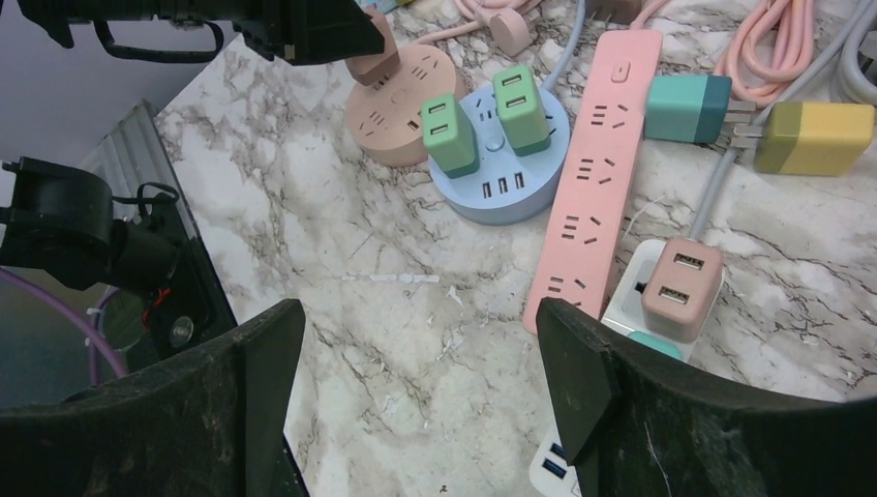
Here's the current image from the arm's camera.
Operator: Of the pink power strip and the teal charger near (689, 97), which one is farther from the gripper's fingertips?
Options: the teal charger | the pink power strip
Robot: the teal charger
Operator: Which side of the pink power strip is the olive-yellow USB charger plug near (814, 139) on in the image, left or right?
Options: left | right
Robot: right
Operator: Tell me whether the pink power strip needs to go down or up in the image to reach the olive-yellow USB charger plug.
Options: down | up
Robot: up
